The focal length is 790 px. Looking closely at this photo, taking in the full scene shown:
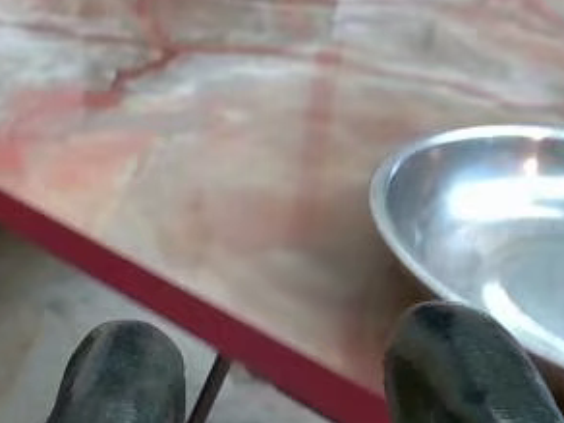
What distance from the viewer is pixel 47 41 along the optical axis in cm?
51.5

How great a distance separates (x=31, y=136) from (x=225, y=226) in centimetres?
12.0

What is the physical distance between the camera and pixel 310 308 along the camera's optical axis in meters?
0.280

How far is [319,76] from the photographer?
1.695 ft

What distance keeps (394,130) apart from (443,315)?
357 mm

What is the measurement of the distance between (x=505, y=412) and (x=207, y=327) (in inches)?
8.29

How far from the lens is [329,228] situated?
13.18 inches

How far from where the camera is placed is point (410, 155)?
0.329 meters

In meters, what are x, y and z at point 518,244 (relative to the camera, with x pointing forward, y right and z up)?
(0.333, 0.099, -0.014)

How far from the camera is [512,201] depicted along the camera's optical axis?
0.352 meters

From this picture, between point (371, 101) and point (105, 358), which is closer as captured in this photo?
point (105, 358)

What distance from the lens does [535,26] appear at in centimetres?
72.5

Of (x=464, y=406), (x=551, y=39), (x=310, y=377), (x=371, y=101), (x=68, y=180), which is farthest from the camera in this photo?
(x=551, y=39)

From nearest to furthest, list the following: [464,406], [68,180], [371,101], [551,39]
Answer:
[464,406]
[68,180]
[371,101]
[551,39]

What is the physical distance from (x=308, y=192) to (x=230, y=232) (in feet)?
0.184

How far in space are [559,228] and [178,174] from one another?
170mm

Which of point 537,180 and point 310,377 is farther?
point 537,180

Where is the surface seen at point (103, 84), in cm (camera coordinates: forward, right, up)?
(45.9, -10.4, 7.3)

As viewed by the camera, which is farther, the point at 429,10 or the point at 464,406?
the point at 429,10

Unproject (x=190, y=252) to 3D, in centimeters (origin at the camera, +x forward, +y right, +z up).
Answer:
(30.3, -3.6, -1.6)

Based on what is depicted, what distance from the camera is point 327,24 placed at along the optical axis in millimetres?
636

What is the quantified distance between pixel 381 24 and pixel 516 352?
1.952 ft

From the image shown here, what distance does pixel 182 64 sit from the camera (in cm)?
50.7
